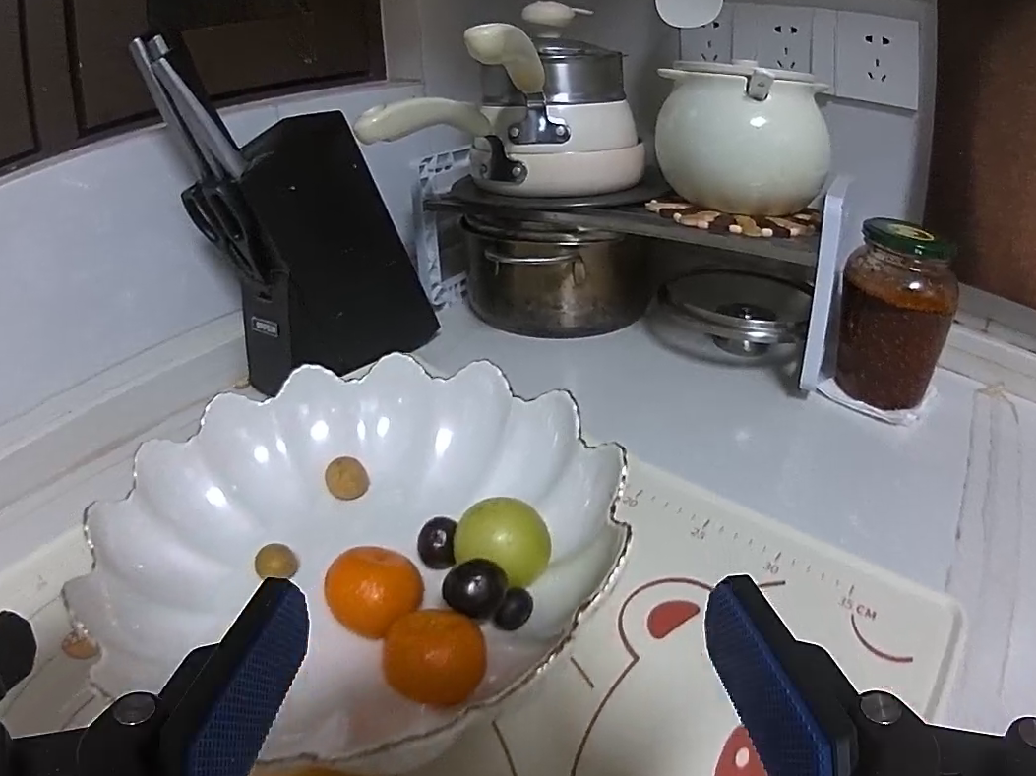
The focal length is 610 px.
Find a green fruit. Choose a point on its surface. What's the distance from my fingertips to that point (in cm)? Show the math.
Where the fingertips would meet: at (510, 585), depth ≈ 12.9 cm
Green fruit: at (499, 529), depth ≈ 28.2 cm
Ahead = object depth − fingertip depth = 28.2 − 12.9 = 15.3 cm
Right of the fingertips ≈ -0.4 cm
Down from the fingertips ≈ 1.6 cm
Total distance = √(ahead² + right² + down²) = √(15.3² + (-0.4)² + 1.6²) = 15.4 cm
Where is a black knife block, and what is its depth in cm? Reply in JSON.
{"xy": [340, 303], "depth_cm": 47.7}
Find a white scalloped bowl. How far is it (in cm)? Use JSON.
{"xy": [171, 577], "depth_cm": 29.5}
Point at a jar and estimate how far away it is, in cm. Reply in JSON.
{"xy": [898, 280], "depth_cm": 38.3}
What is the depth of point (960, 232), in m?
0.419
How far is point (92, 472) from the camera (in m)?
0.423
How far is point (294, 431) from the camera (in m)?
0.381
